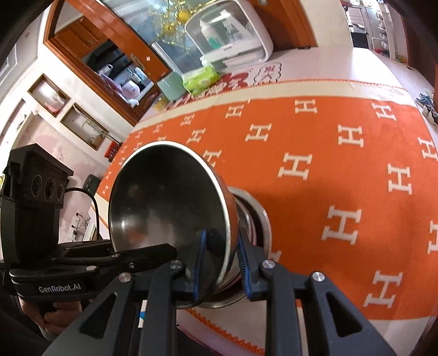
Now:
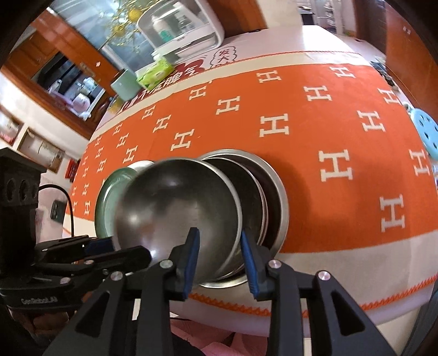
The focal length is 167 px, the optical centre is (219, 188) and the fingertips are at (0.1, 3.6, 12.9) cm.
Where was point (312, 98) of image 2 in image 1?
[343, 141]
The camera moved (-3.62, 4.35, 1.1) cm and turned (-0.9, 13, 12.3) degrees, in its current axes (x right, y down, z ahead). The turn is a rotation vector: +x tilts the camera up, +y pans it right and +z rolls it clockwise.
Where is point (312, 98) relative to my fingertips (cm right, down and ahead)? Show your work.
Match in image 1: (343, 141)
Lens distortion: large, but it mostly cancels out here
Without the rotation = (343, 141) rotated by (0.9, -13, -12.3) degrees = (282, 125)
Parallax in x = 282 - 312 = -30 px
Pixels from centre = 282 - 219 = 63 px
Depth = (focal length × move right - pixels from centre × move ahead) / parallax = (167 × (-3.62) - 63 × 1.1) / (-30) = (-604.54 - 69.3) / (-30) = -673.84 / (-30) = 22.5 cm
Right of the camera ≈ 16.0 cm
Down from the camera ≈ -15.5 cm
Offset = (right, down, depth) - fingertips = (16.0, -15.5, 22.5) - (0.1, 3.6, 12.9) = (15.9, -19.1, 9.6) cm
Between the fingers? no
